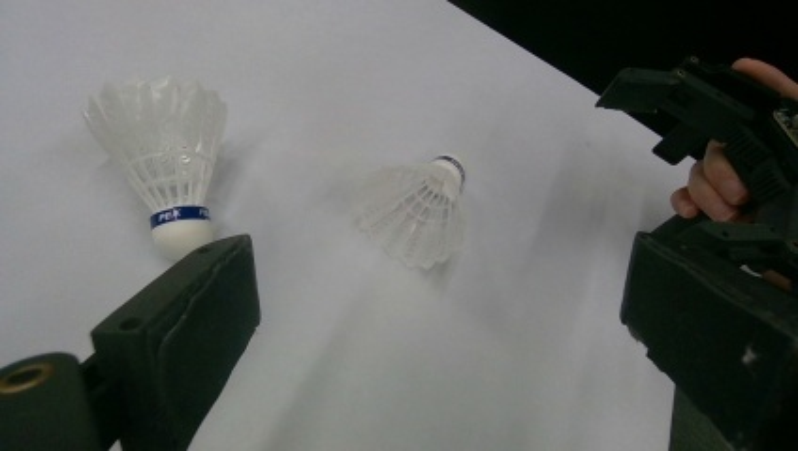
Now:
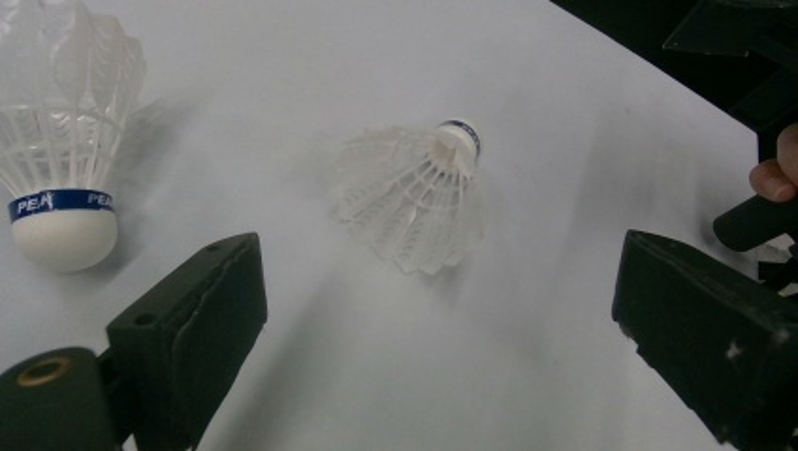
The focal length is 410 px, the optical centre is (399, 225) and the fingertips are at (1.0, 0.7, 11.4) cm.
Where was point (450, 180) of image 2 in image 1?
[442, 200]
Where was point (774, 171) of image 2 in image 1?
[684, 196]
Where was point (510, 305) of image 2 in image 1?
[487, 294]
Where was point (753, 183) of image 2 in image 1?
[673, 204]
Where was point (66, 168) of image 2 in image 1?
[186, 191]
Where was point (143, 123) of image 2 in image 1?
[219, 157]
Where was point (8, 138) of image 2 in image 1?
[155, 172]
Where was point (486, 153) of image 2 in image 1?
[470, 178]
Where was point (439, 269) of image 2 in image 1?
[432, 265]
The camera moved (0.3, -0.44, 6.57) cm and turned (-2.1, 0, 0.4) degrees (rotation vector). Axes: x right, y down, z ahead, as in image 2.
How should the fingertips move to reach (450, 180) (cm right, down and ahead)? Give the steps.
Same point in image 1: (442, 200)
Lens distortion: small
Without the rotation = (442, 200) rotated by (2.1, 0, -0.4) degrees = (442, 185)
Shift in x = 442 - 450 = -8 px, too small to triangulate
Estimated depth: about 20.5 cm
Right of the camera = (x - centre x) * depth / focal length = (450 - 399) * 20.5 / 410 = 2.5 cm
Down from the camera = (y - centre y) * depth / focal length = (180 - 225) * 20.5 / 410 = -2.2 cm
From the fingertips = (right, down, depth) - fingertips = (2.5, -2.2, 20.5) - (1.0, 0.7, 11.4) = (1.5, -2.9, 9.1) cm
Would the fingertips close on that exact spot? no
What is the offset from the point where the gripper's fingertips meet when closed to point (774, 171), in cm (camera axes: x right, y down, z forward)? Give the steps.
Same point in image 1: (684, 196)
Lens distortion: small
Without the rotation = (684, 196) rotated by (2.1, 0, -0.4) degrees = (685, 179)
Shift in x = 685 - 774 = -89 px
Pixels from centre = 685 - 399 = 286 px
Depth = (focal length * move right - pixels from centre * move ahead) / shift = (410 * 0.3 - 286 * 6.57) / (-89) = (123 - 1879.02) / (-89) = -1756.02 / (-89) = 19.7 cm
Right of the camera: about 18.2 cm
Down from the camera: about -2.6 cm
From the fingertips = (right, down, depth) - fingertips = (18.2, -2.6, 19.7) - (1.0, 0.7, 11.4) = (17.2, -3.3, 8.3) cm
Would the fingertips close on that exact spot? no
